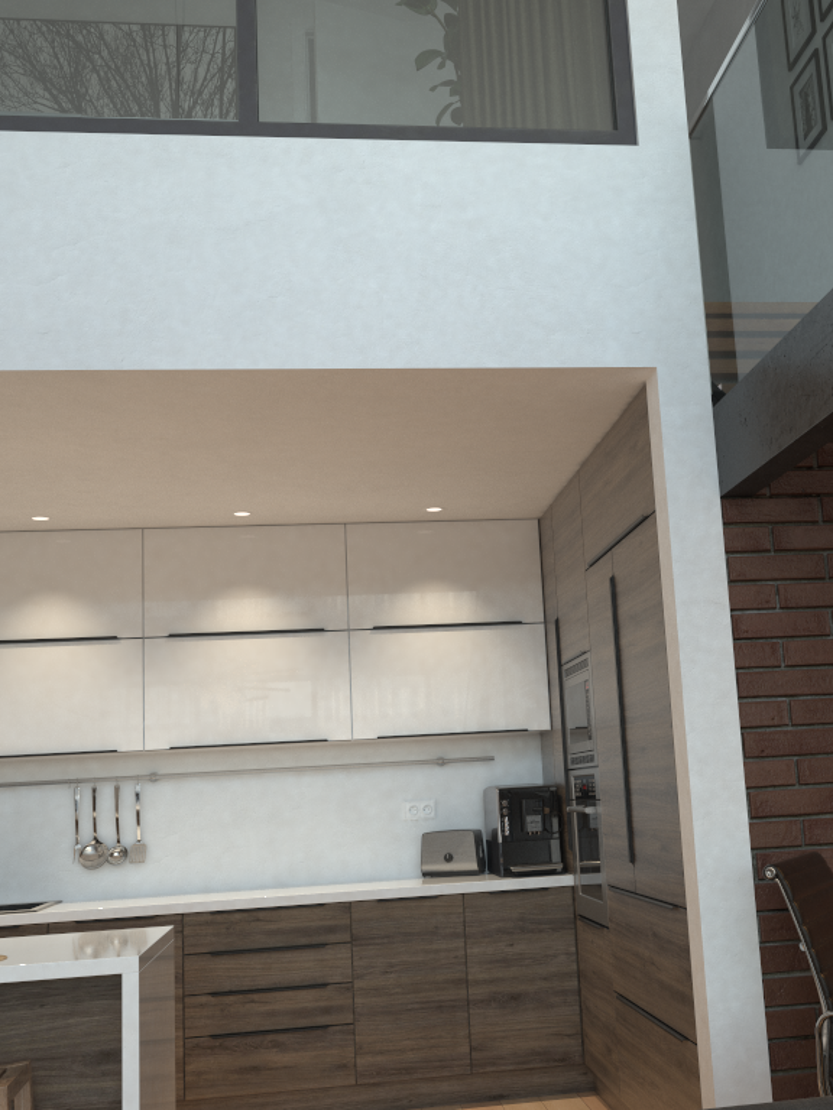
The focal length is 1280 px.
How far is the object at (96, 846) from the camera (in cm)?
552.1
